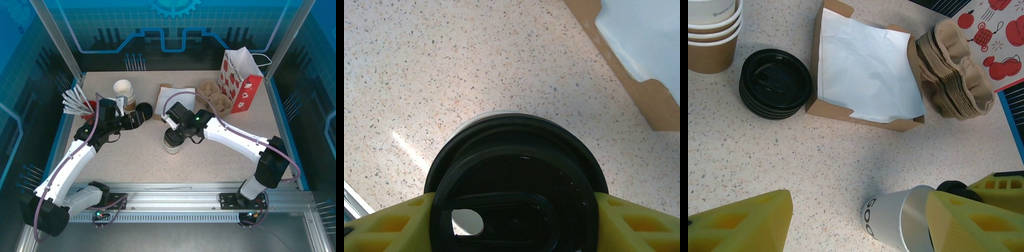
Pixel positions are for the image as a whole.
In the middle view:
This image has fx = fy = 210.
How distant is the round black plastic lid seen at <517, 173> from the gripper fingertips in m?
0.022 m
